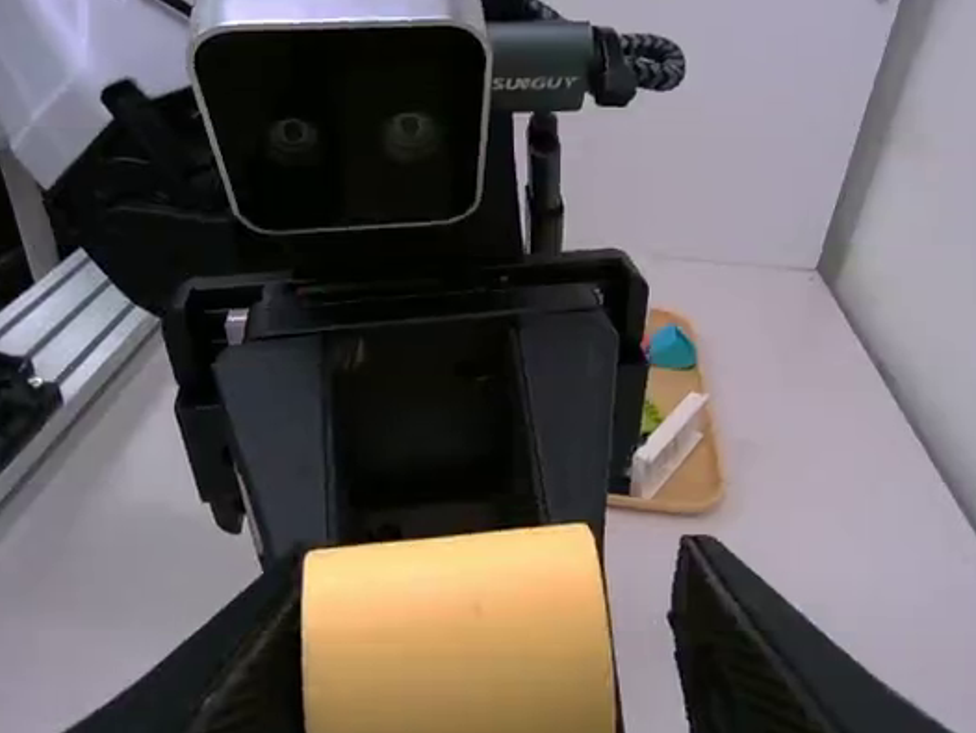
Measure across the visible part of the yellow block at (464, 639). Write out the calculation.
Physical span ≈ 3.2 cm
Edges: (303, 644), (609, 636)
Span in the image = √((609 − 303)² + (644 − 636)²) = 306 px
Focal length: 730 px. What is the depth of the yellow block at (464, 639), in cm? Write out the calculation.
Depth = focal length × physical span / span in the image = 730 × 3.2 / 306 = 7.6 cm
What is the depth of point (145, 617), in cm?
42.7
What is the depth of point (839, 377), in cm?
67.9
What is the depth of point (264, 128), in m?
0.112
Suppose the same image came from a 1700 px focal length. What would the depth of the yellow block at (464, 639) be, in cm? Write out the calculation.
Depth = focal length × physical span / span in the image = 1700 × 3.2 / 306 = 17.8 cm
